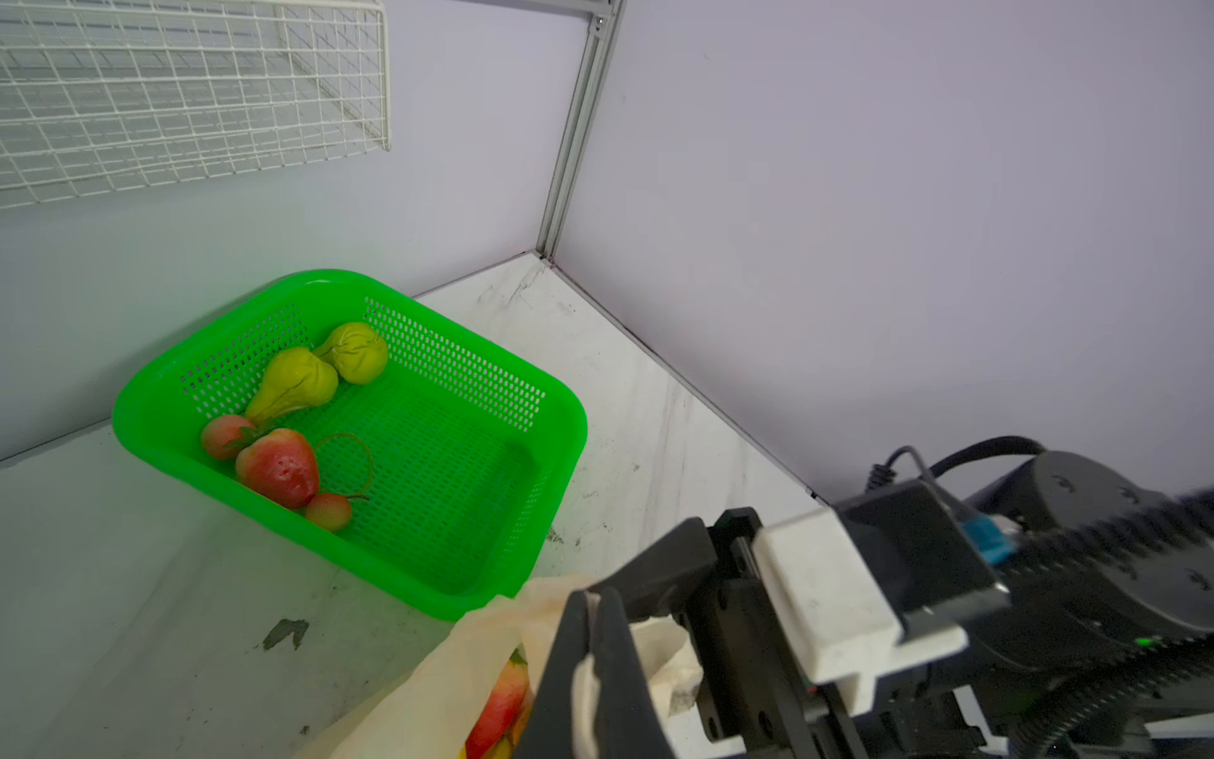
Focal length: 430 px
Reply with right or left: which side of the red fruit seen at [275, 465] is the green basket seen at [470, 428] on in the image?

right

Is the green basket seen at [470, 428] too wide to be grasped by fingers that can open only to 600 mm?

no

